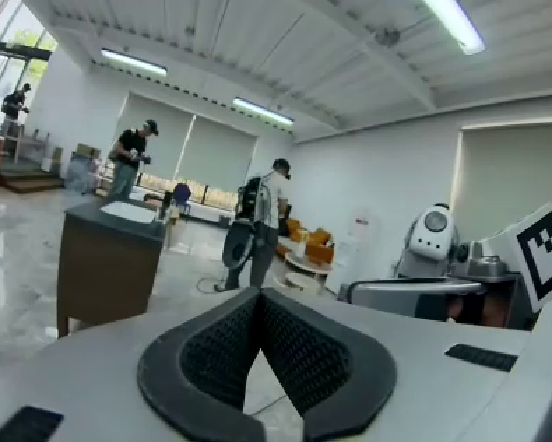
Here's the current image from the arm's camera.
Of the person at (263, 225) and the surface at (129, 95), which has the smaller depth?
The person at (263, 225) is in front.
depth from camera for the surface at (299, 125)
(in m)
It's roughly 4.700m from the lens.
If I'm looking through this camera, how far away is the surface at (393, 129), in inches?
It's about 114.6in away.
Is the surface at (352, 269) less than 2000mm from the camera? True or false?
false
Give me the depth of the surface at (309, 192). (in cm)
Its depth is about 458.4cm.
